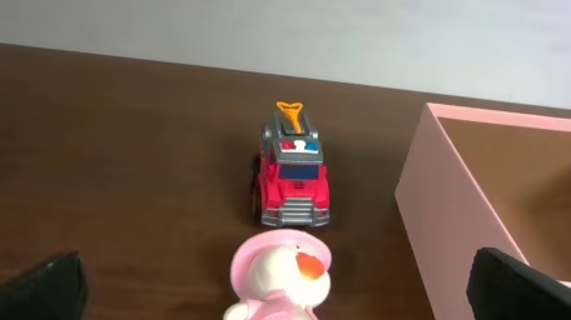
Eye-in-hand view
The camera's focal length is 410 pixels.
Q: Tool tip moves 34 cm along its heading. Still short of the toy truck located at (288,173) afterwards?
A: No
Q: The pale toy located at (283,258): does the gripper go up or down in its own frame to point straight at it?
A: down
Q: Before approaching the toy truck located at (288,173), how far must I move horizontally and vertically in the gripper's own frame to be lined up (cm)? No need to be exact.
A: right 1, down 10
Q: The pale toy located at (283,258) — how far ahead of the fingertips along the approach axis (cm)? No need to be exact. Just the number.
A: 12
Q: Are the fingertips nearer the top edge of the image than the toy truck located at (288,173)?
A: No
